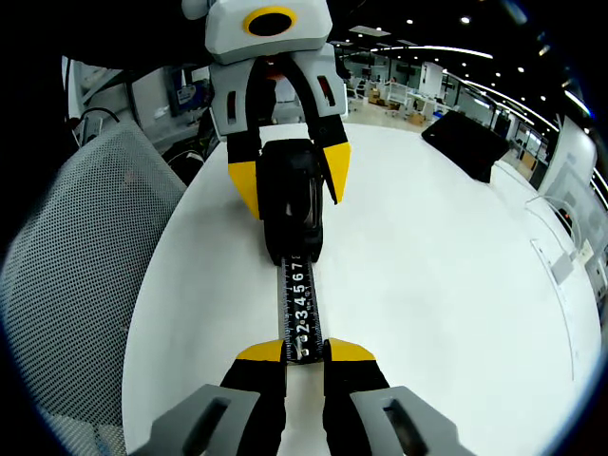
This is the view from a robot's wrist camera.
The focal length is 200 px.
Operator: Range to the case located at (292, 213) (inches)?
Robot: Looks like 5.4in.
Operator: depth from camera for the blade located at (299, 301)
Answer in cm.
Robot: Looks like 13.3cm.
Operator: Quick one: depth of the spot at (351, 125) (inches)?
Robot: Its depth is about 18.1in.
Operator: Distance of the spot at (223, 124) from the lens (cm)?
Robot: It's 12.1cm away.
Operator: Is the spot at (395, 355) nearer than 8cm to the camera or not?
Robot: No.
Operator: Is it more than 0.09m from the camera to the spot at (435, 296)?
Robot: Yes.
